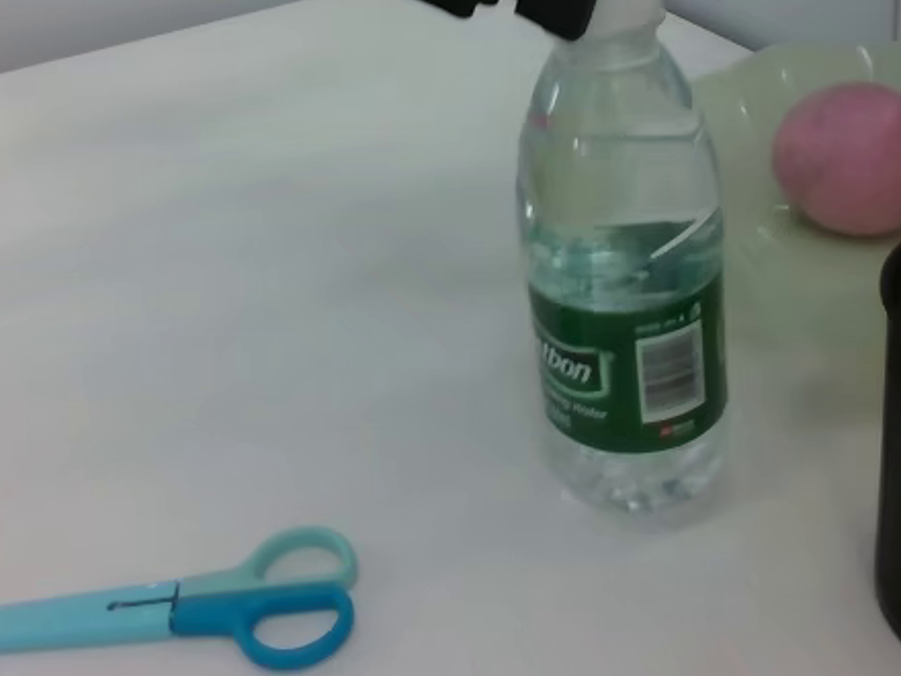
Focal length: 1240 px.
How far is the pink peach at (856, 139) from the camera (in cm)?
51.5
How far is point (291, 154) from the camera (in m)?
0.672
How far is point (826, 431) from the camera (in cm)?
42.8
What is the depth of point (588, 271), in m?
0.354
